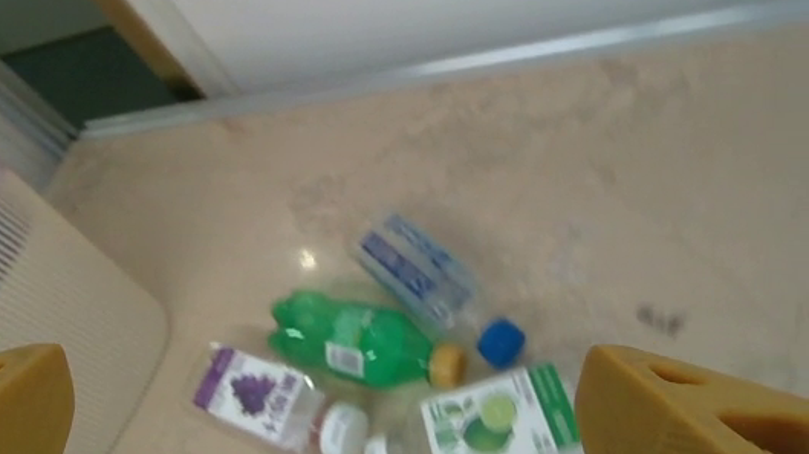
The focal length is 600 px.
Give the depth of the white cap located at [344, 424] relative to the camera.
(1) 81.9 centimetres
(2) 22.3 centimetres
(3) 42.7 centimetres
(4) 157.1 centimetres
(3)

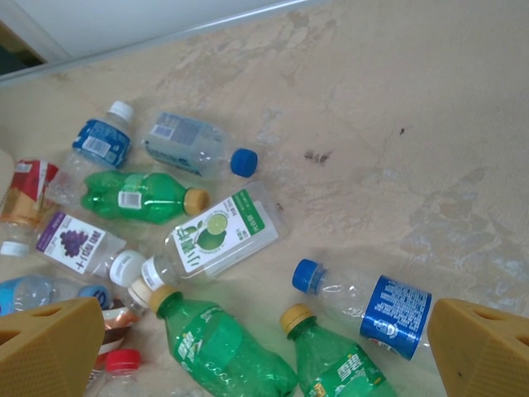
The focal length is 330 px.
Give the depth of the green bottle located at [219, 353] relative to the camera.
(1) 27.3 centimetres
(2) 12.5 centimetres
(1)

